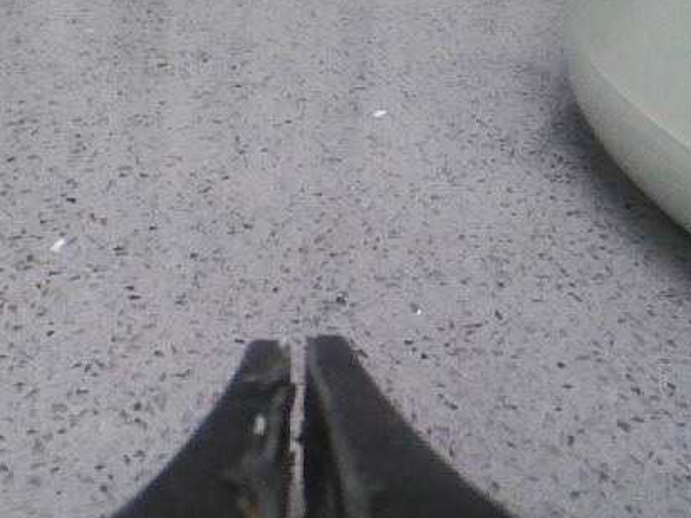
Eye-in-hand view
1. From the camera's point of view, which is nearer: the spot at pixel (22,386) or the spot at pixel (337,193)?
spot at pixel (22,386)
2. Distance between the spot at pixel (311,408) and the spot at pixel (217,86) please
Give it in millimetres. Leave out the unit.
191
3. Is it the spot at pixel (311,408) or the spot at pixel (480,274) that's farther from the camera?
spot at pixel (480,274)
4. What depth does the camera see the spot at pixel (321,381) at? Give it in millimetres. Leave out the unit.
99
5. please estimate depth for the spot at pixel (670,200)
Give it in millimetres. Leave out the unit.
212
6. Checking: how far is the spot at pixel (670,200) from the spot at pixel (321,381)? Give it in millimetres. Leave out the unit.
144
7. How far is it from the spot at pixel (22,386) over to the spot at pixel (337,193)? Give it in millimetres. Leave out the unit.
103
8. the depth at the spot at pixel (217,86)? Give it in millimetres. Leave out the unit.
271
